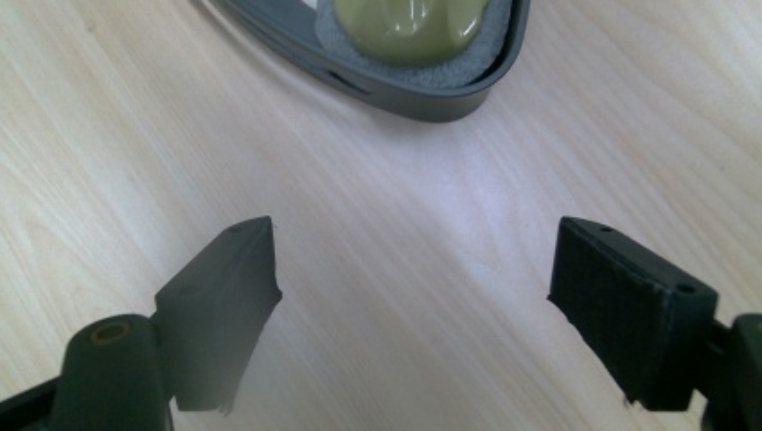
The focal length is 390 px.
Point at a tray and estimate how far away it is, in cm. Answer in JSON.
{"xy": [360, 79], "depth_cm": 15.5}
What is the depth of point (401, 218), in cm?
18.3
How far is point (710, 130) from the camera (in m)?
0.18
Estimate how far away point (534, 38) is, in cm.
18.1
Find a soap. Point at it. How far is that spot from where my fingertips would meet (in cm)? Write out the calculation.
Where the fingertips would meet: pixel (411, 245), depth ≈ 11.2 cm
Soap: pixel (408, 20), depth ≈ 14.1 cm
Forward = object depth - fingertip depth = 14.1 - 11.2 = 2.9 cm
Right of the fingertips ≈ 0.2 cm
Down from the fingertips ≈ -8.0 cm
Distance = √(forward² + right² + down²) = √(2.9² + 0.2² + (-8.0)²) = 8.5 cm
